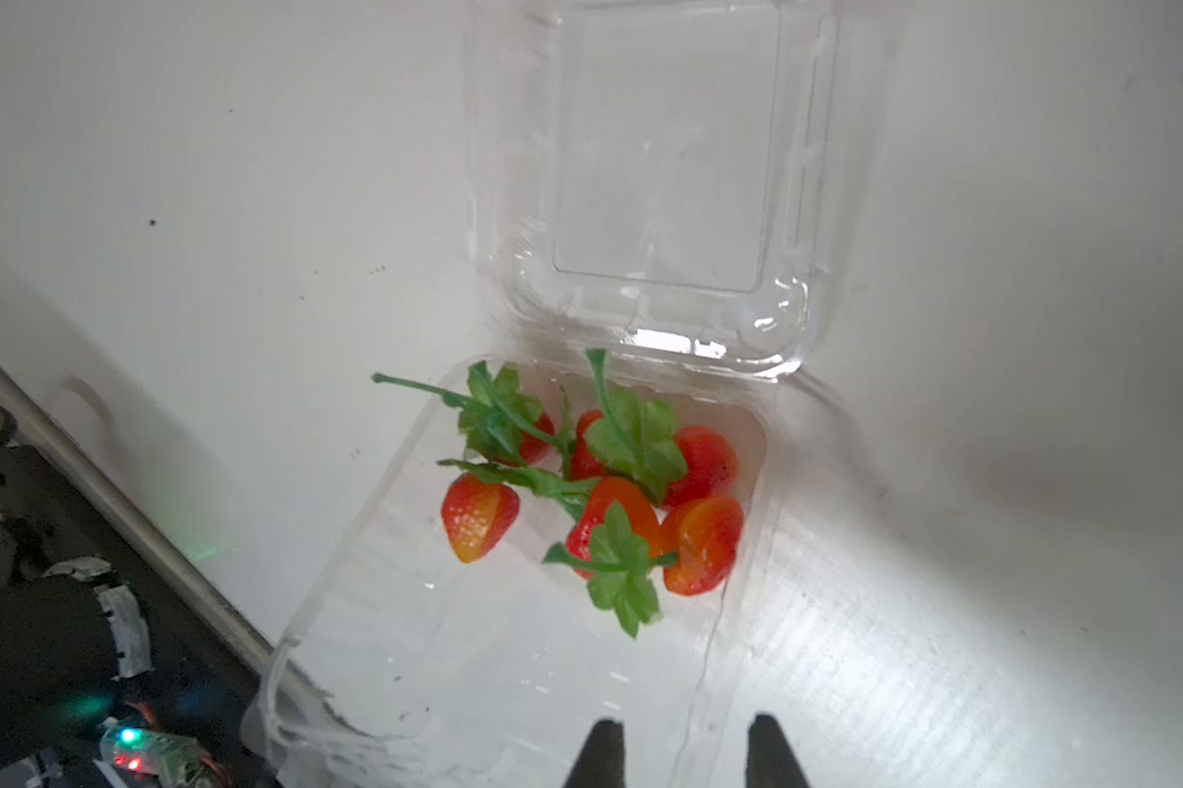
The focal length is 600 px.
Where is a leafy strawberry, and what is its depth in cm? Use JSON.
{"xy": [633, 435], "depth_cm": 14.9}
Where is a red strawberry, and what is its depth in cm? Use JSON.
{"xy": [479, 509], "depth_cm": 15.8}
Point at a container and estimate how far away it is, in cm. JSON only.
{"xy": [680, 41], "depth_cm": 16.2}
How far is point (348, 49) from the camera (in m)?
0.201
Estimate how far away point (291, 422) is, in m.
0.225
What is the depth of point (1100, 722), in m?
0.141
